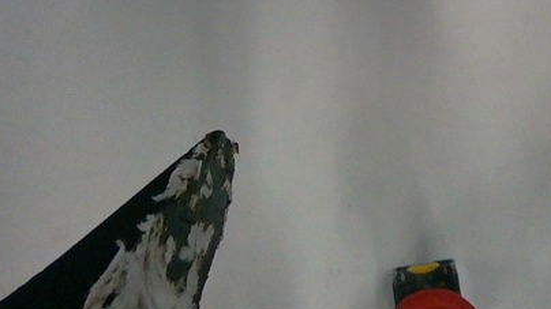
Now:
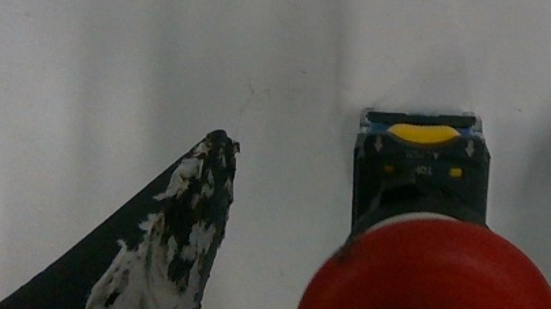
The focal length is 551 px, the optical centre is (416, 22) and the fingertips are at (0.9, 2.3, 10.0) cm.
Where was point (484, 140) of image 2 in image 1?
[457, 270]
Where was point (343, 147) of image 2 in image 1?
[385, 293]
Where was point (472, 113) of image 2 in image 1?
[451, 258]
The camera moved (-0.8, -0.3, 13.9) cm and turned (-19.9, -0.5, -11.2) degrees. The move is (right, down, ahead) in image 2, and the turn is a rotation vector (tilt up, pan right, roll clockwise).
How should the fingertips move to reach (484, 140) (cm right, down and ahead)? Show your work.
Same point in image 1: (457, 270)
Lens distortion: too large to triangulate
Estimated depth ≈ 12.0 cm
Right of the camera = (x − centre x) × depth / focal length = (484 − 416) × 12.0 / 551 = 1.5 cm
Down from the camera = (y − centre y) × depth / focal length = (140 − 22) × 12.0 / 551 = 2.6 cm
Offset = (right, down, depth) − fingertips = (1.5, 2.6, 12.0) − (0.9, 2.3, 10.0) = (0.6, 0.3, 2.0) cm
Between the fingers? no
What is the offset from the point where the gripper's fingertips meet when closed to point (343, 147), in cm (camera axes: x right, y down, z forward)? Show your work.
Same point in image 1: (385, 293)
Lens distortion: too large to triangulate
Estimated depth ≈ 13.8 cm
Right of the camera = (x − centre x) × depth / focal length = (343 − 416) × 13.8 / 551 = -1.8 cm
Down from the camera = (y − centre y) × depth / focal length = (147 − 22) × 13.8 / 551 = 3.1 cm
Offset = (right, down, depth) − fingertips = (-1.8, 3.1, 13.8) − (0.9, 2.3, 10.0) = (-2.7, 0.8, 3.8) cm
Between the fingers? no
